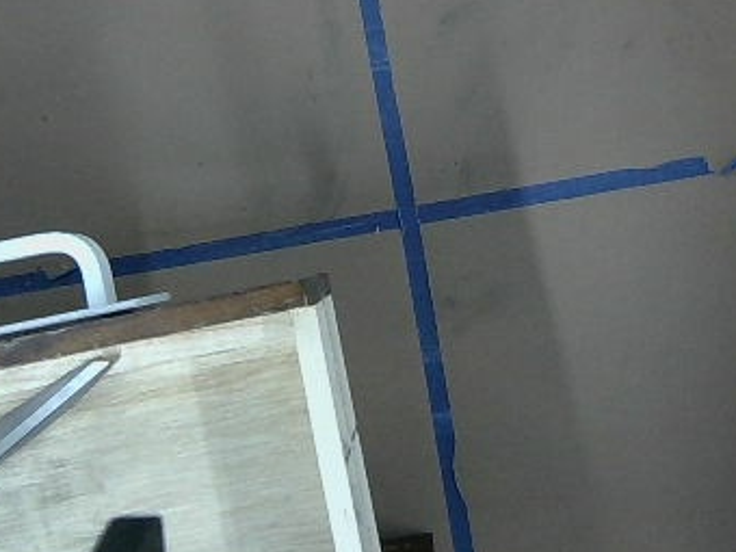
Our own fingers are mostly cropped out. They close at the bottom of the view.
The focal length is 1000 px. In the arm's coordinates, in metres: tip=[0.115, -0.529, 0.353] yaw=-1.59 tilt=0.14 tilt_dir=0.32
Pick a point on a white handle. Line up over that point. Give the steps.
White handle: pixel (55, 243)
Spot straight below the gripper: (449, 302)
Error right in the image ≈ -0.144 m
Error up in the image ≈ 0.038 m
Image right, in the arm's axes = (cos(yaw), sin(yaw)) = (cos(-1.59), sin(-1.59)) = (-0.019, -1.000)
Image up, in the arm's axes = (-sin(yaw), cos(yaw)) = (1.000, -0.019)
Move = error right * image right + error up * image up = -0.144 * (-0.019, -1.000) + 0.038 * (1.000, -0.019) = (0.041, 0.143) m
Goal = tip + move = (0.115, -0.529) + (0.041, 0.143) = (0.156, -0.386) m
Distance to move = sqrt(0.041^2 + 0.143^2) = 0.149 m
Lined up to begin with (within 0.02 m)? 0.149 >= 0.02, so no
